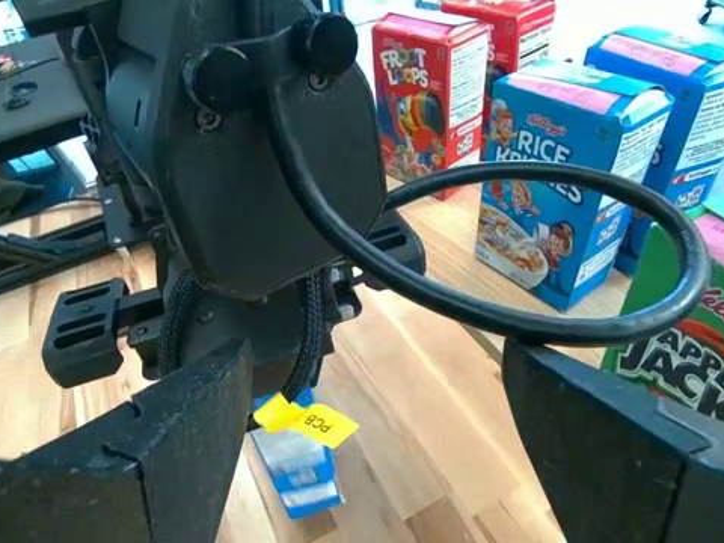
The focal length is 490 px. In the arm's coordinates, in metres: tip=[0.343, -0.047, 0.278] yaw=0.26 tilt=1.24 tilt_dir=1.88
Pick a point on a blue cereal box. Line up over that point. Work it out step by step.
Blue cereal box: pixel (579, 115)
Going straight down, the gripper lands: below the picture
Gap right in the picture ≈ 0.100 m
Gap up in the picture ≈ 0.147 m
Picture right, in the arm's axes = (cos(yaw), sin(yaw)) = (cos(0.26), sin(0.26)) = (0.966, 0.257)
Picture up, in the arm's axes = (-sin(yaw), cos(yaw)) = (-0.257, 0.966)
Move = gap right · picture right + gap up · picture up = 0.100 · (0.966, 0.257) + 0.147 · (-0.257, 0.966) = (0.059, 0.168) m
Goal = tip + move = (0.343, -0.047) + (0.059, 0.168) = (0.402, 0.121) m
Distance to move = √(0.059² + 0.168²) = 0.178 m
Lined up already (within 0.02 m)? 0.178 ≥ 0.02, so no
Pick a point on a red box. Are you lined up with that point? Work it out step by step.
Red box: pixel (527, 39)
Going straight down, the gripper lands: below the picture
Gap right in the picture ≈ 0.120 m
Gap up in the picture ≈ 0.297 m
Picture right, in the arm's axes = (cos(yaw), sin(yaw)) = (cos(0.26), sin(0.26)) = (0.966, 0.257)
Picture up, in the arm's axes = (-sin(yaw), cos(yaw)) = (-0.257, 0.966)
Move = gap right · picture right + gap up · picture up = 0.120 · (0.966, 0.257) + 0.297 · (-0.257, 0.966) = (0.040, 0.318) m
Goal = tip + move = (0.343, -0.047) + (0.040, 0.318) = (0.383, 0.271) m
Distance to move = √(0.040² + 0.318²) = 0.321 m
Lined up (within 0.02 m)? 0.321 ≥ 0.02, so no
